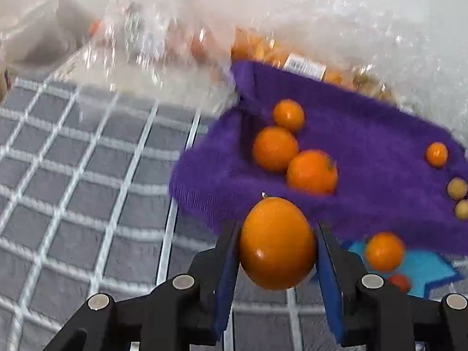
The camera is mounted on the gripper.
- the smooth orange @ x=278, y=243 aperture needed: 29 mm.
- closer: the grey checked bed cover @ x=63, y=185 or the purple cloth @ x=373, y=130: The grey checked bed cover.
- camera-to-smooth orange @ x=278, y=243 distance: 99 mm.
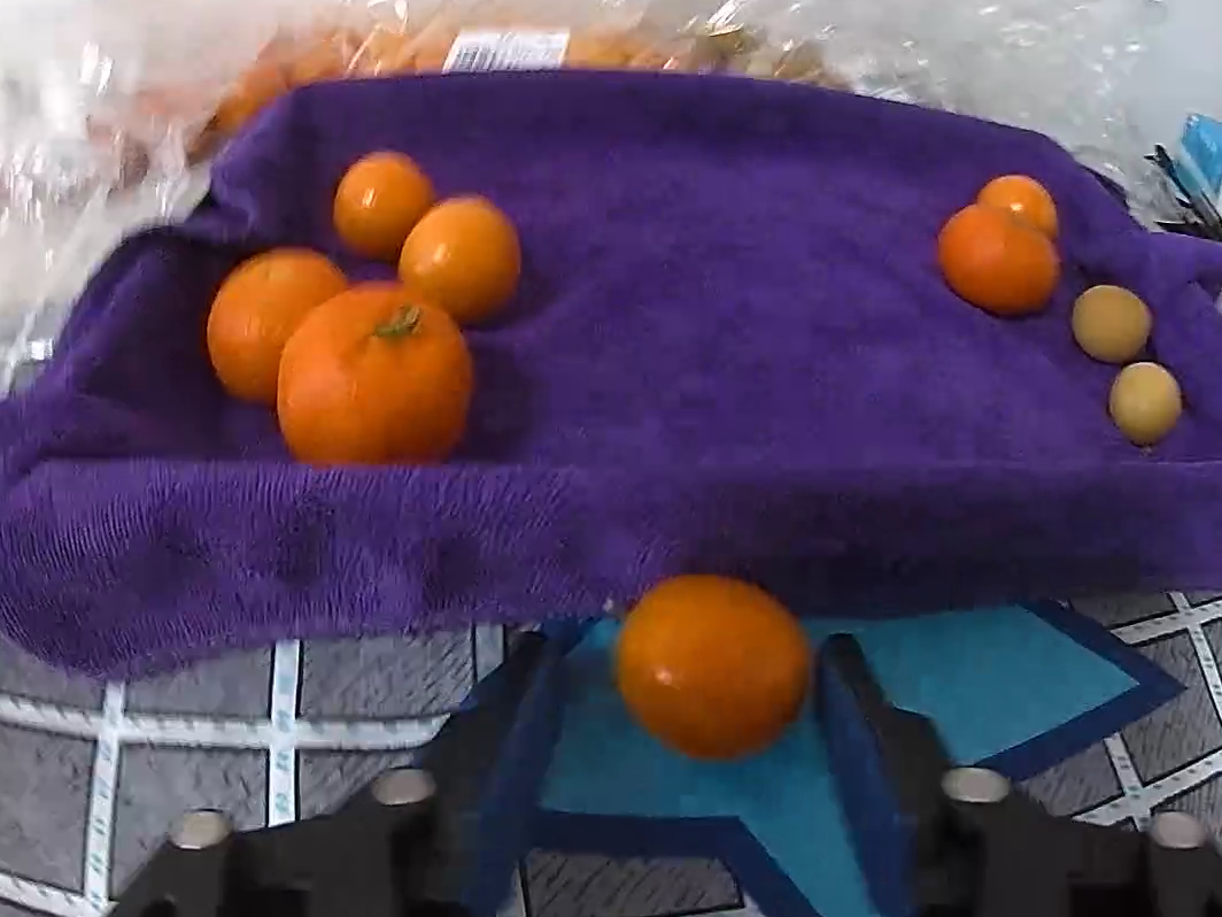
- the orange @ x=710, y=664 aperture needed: 31 mm.
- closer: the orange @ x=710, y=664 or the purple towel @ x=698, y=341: The orange.
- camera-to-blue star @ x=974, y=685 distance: 131 mm.
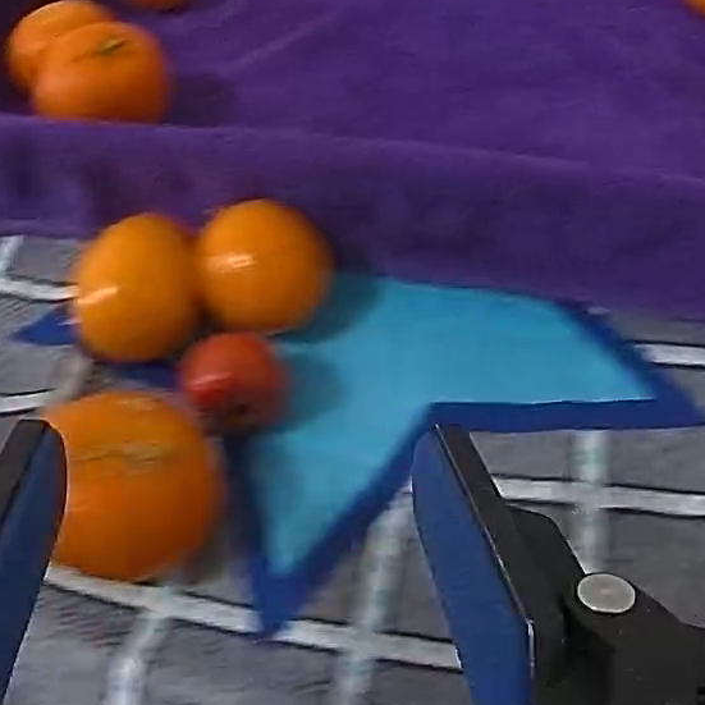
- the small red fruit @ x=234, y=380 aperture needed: 24 mm.
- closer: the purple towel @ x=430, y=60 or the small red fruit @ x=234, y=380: The small red fruit.
